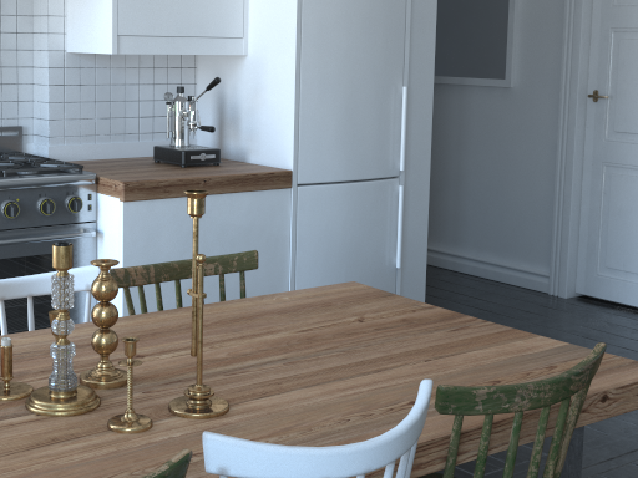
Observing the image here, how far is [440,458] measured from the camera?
195cm

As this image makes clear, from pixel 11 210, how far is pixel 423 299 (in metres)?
2.07

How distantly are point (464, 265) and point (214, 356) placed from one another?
179 inches

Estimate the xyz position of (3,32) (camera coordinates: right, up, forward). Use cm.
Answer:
(-129, 84, 439)

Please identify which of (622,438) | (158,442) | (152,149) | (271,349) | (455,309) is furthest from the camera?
(455,309)

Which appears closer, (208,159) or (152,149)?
(208,159)

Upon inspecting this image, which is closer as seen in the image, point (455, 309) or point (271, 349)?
point (271, 349)

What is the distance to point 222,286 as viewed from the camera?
2.96 m

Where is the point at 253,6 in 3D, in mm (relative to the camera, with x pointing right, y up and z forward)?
(-271, 963, 4499)

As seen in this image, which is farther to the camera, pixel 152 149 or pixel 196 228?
pixel 152 149

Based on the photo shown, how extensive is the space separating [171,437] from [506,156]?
484cm

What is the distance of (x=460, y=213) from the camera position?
6.80m

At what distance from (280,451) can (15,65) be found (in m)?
3.28

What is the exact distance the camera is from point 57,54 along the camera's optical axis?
4.41 m

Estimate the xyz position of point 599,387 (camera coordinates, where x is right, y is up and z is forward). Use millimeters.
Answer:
(559, -296, 2257)

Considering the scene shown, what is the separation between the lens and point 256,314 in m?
2.75

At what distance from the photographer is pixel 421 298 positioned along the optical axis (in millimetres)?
5108

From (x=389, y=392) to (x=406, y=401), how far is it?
60mm

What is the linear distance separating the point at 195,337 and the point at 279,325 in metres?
0.64

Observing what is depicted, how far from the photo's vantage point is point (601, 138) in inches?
238

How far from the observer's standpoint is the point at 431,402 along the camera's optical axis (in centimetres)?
213

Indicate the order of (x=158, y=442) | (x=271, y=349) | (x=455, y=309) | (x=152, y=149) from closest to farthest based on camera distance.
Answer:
(x=158, y=442), (x=271, y=349), (x=152, y=149), (x=455, y=309)

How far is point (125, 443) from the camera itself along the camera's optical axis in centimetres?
186
